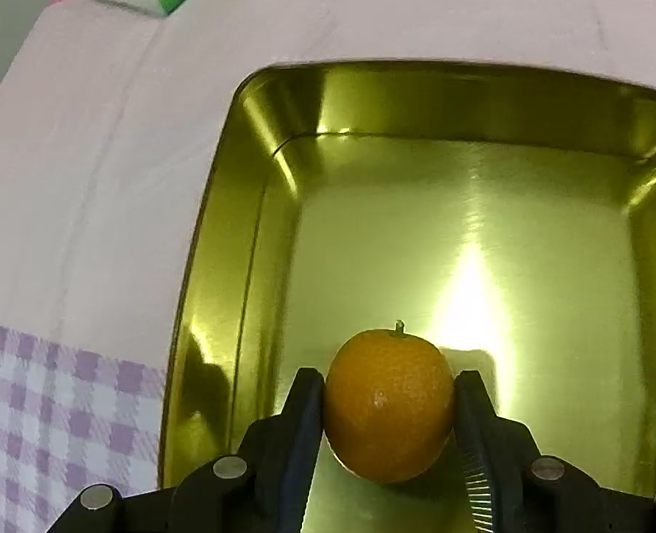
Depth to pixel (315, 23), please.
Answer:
0.208m
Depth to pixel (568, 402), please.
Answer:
0.139m
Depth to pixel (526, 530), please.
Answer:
0.063m
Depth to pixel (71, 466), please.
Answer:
0.169m
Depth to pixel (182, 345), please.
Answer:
0.123m
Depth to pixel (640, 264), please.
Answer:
0.145m
